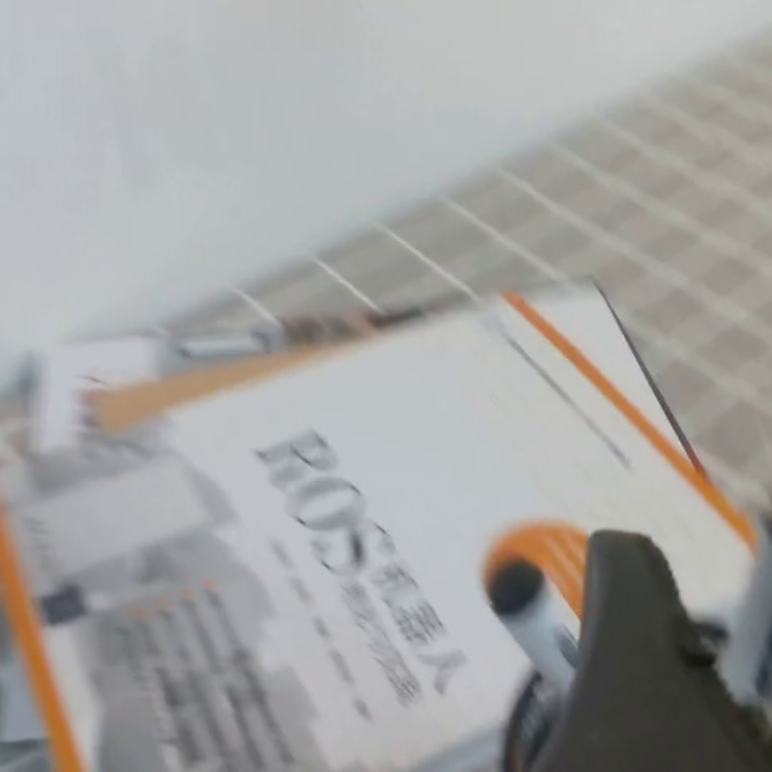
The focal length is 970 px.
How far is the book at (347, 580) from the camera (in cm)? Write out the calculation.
Actual size ~ 25.8 cm
Opposite edges: (34, 691), (689, 460)
Apparent size = sqrt((689 - 34)**2 + (691 - 460)**2) = 695 px
Depth = focal length * actual size / apparent size = 970 * 25.8 / 695 = 36.0 cm
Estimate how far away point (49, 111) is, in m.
0.414
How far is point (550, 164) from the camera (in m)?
0.613
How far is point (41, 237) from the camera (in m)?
0.443
